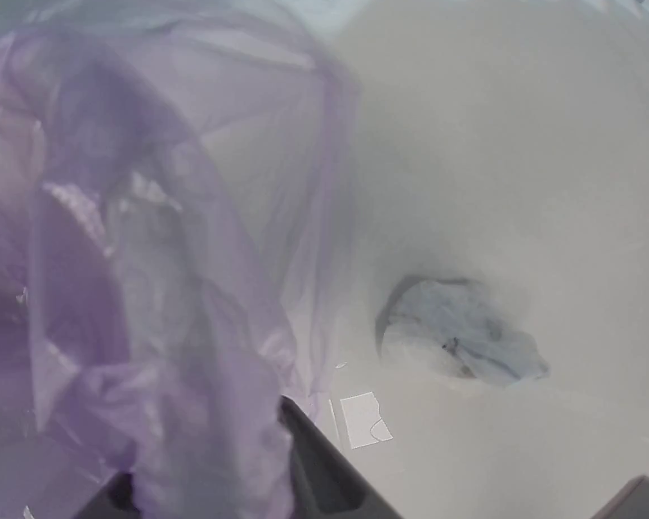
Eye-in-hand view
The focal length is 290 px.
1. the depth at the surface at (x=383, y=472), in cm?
Approx. 22.6cm
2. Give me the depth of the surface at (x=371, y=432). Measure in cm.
Approx. 23.3cm
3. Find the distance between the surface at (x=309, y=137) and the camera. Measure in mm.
Approx. 276mm
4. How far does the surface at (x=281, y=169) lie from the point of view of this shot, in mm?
Approx. 271mm
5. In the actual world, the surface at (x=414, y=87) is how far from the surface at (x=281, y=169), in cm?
Approx. 16.9cm
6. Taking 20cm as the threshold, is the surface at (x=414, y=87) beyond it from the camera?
Yes
